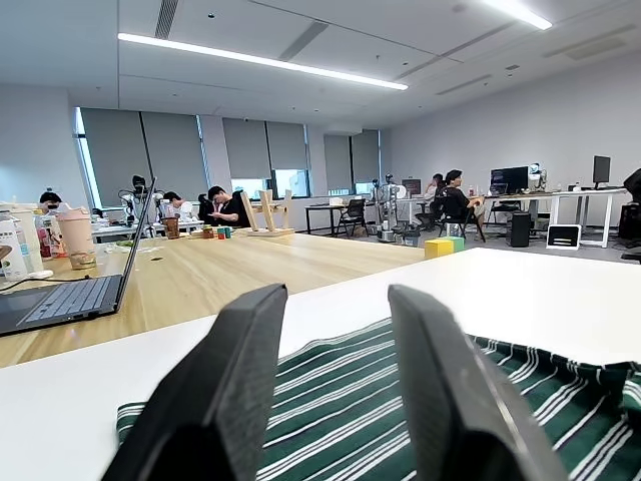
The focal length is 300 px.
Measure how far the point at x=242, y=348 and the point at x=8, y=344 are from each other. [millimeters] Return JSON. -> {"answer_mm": 486}
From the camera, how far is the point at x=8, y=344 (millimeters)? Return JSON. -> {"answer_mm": 366}
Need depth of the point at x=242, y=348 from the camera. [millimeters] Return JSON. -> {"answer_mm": 66}
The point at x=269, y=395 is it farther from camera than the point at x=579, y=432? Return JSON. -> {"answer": false}
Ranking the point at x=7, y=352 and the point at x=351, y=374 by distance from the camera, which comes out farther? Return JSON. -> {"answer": "point at x=7, y=352"}
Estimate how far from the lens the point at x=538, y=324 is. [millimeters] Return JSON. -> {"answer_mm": 334}
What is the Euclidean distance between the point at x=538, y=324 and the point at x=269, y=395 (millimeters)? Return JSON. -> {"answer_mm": 357}
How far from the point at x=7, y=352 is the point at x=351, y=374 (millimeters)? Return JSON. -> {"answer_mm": 400}
